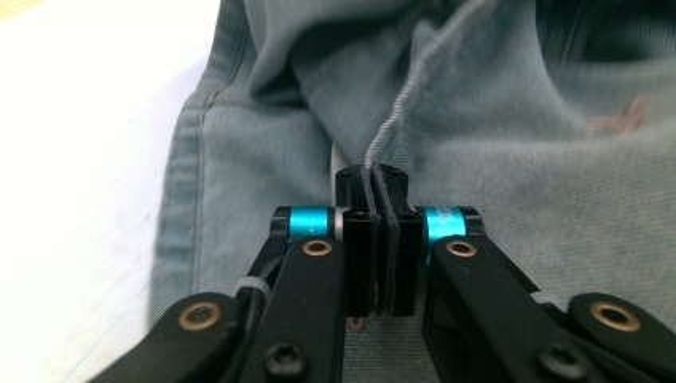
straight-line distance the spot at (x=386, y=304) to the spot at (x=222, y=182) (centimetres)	10
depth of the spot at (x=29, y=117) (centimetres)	18
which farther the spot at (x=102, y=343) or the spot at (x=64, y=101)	spot at (x=64, y=101)
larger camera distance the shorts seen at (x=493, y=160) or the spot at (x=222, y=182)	spot at (x=222, y=182)
